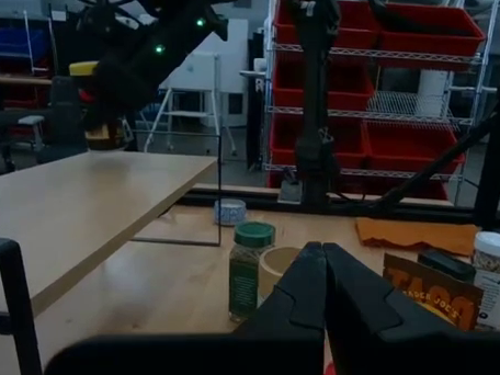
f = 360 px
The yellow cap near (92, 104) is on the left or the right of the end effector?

Left

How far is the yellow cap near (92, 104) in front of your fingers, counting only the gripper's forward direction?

~13.4 in

